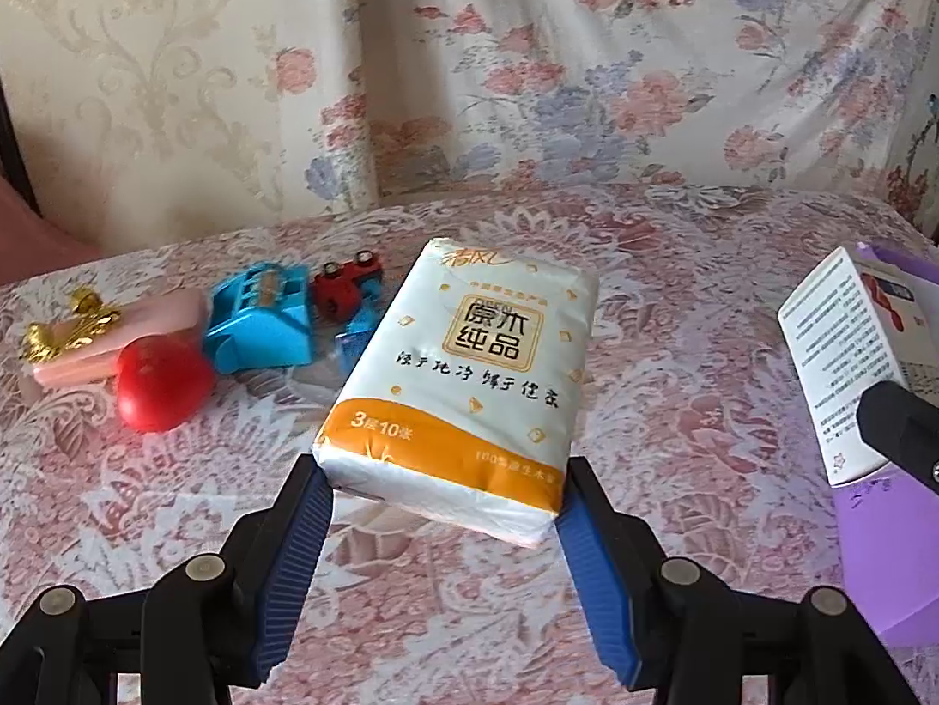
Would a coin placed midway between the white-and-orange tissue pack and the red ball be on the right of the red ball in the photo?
Yes
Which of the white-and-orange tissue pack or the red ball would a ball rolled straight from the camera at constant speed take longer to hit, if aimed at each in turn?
The red ball
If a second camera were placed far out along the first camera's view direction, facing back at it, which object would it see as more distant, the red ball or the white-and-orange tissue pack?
The white-and-orange tissue pack
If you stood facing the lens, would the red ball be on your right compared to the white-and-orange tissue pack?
Yes
